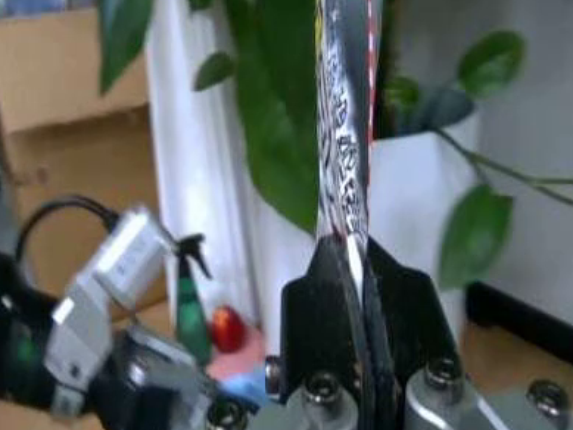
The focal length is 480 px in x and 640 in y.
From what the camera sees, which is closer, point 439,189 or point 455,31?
point 439,189

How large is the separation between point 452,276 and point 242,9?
0.333 m

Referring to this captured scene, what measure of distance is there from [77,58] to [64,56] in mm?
25

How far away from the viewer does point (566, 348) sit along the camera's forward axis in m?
0.894

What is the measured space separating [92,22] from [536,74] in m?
0.867

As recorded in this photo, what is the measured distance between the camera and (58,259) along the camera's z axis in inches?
42.34

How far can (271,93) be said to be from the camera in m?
0.542

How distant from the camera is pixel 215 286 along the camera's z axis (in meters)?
1.021

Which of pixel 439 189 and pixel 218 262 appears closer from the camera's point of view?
pixel 439 189

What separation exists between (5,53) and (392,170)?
2.465ft

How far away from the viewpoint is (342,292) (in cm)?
11.5

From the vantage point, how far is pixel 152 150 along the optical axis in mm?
1124

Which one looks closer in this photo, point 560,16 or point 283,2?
point 283,2

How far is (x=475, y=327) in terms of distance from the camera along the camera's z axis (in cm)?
102.7

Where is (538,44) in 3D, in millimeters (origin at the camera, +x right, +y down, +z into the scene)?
(460, -232, 868)

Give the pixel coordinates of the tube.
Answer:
[345, 93]

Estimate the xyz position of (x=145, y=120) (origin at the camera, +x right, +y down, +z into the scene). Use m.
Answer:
(-0.321, -0.161, 1.100)

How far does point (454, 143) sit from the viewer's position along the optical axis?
593 millimetres
